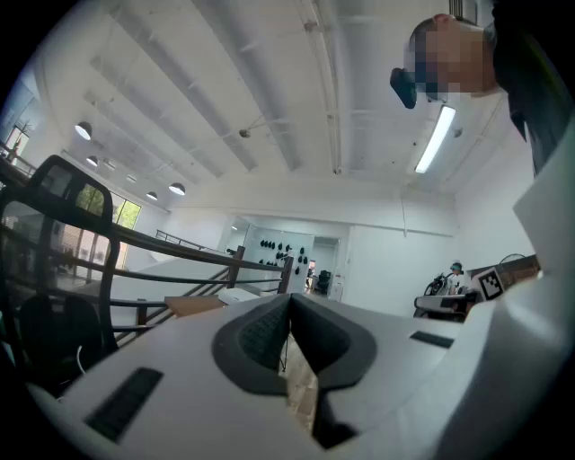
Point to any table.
(194, 305)
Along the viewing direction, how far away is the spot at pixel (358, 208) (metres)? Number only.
2.69
